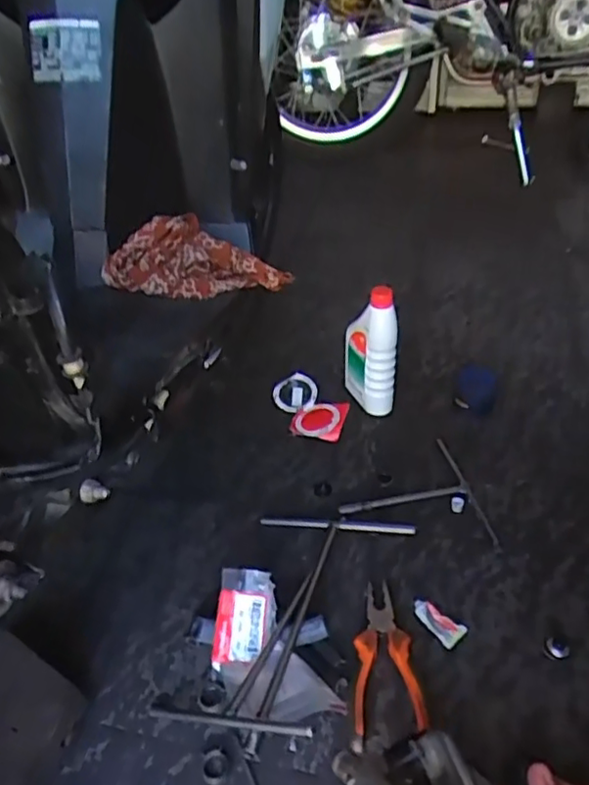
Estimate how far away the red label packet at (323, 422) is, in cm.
94.3
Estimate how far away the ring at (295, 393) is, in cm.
99.2
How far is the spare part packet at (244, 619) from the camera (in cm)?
64.8
